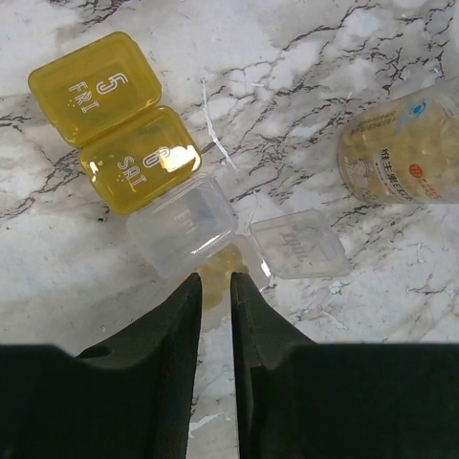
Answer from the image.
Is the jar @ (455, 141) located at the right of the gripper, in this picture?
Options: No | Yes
Yes
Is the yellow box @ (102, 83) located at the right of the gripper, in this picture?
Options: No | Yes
No
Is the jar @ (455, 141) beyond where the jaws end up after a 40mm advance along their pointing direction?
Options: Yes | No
No
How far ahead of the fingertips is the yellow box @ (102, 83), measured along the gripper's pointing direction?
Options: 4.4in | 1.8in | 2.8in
1.8in
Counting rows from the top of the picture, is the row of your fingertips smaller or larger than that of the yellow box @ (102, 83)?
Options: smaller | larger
larger
